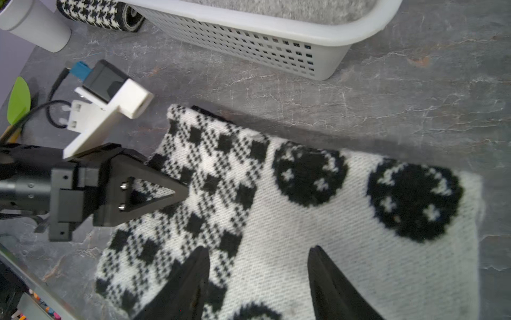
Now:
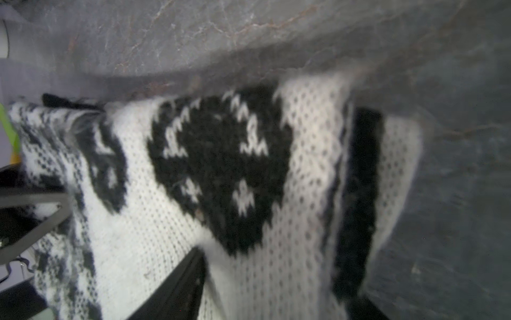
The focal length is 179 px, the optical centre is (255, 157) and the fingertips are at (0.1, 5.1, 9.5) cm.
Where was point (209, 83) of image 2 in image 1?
[264, 120]
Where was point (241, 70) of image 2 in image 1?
[283, 118]
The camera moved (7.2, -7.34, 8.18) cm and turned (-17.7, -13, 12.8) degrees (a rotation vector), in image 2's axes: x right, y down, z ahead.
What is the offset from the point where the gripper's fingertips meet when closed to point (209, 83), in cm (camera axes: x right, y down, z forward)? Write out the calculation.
Same point in image 1: (264, 120)
Lens distortion: small
Without the rotation = (264, 120) rotated by (17.7, 13, -12.8) degrees = (293, 48)
Disparity in x = 293 - 209 = 84 px
Pixels from centre = 293 - 255 = 38 px
Depth = (focal length * move right - pixels from centre * move ahead) / disparity = (179 * 7.2 - 38 * 8.18) / 84 = (1288.8 - 310.84) / 84 = 977.96 / 84 = 11.6 cm
Right of the camera ~ -3.0 cm
Down from the camera ~ -4.5 cm
From the fingertips = (right, down, depth) - fingertips = (-3.0, -4.5, 11.6) - (0.1, 5.1, 9.5) = (-3.1, -9.6, 2.1) cm
Would closing now pinch that exact spot? no
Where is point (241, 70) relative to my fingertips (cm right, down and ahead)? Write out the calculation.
Same point in image 1: (283, 118)
Lens distortion: small
Without the rotation = (283, 118) rotated by (17.7, 13, -12.8) degrees = (315, 37)
Disparity in x = 315 - 241 = 74 px
Pixels from centre = 315 - 255 = 60 px
Depth = (focal length * move right - pixels from centre * move ahead) / disparity = (179 * 7.2 - 60 * 8.18) / 74 = (1288.8 - 490.8) / 74 = 798 / 74 = 10.8 cm
Right of the camera ~ -0.8 cm
Down from the camera ~ -4.9 cm
From the fingertips = (right, down, depth) - fingertips = (-0.8, -4.9, 10.8) - (0.1, 5.1, 9.5) = (-0.9, -10.0, 1.3) cm
Would closing now pinch that exact spot? no
